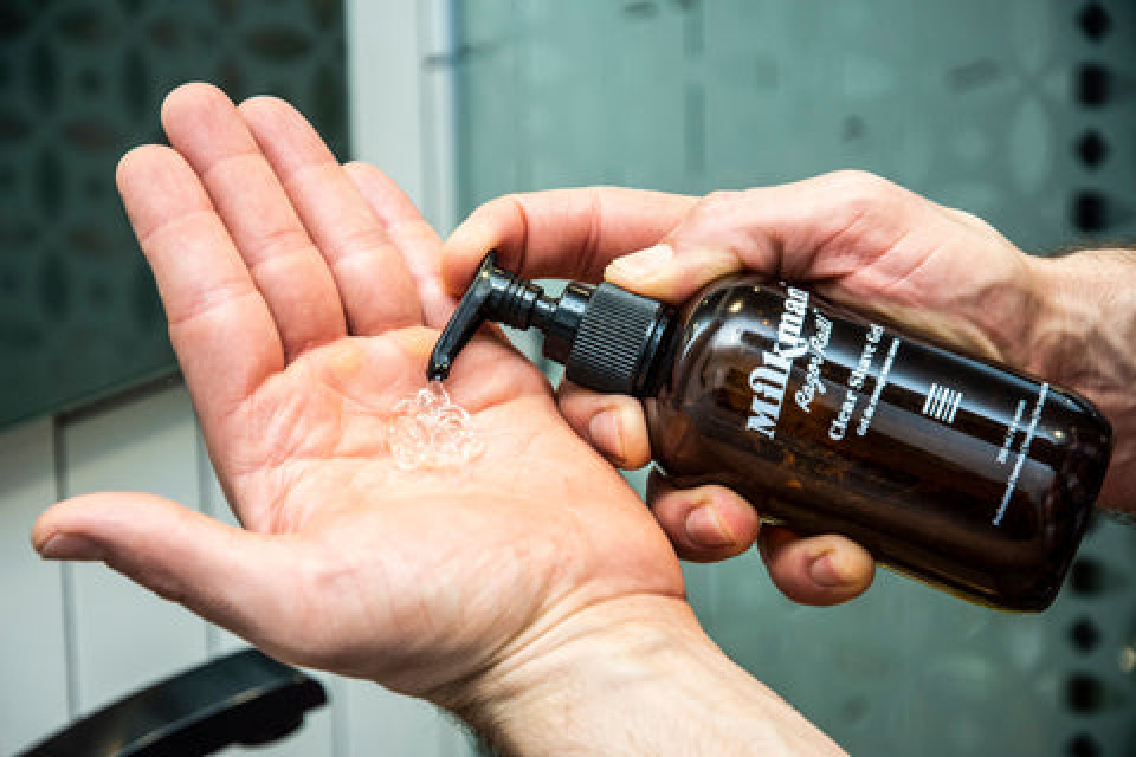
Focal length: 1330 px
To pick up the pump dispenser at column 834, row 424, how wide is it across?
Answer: 5.6cm.
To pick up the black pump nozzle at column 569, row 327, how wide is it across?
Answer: 2.5cm.
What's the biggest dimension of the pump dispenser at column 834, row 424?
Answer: 16.5cm.
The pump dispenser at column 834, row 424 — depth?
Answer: 33.1cm.
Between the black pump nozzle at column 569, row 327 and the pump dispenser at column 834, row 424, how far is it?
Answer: 7.7cm.
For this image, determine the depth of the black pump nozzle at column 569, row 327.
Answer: 36.1cm.
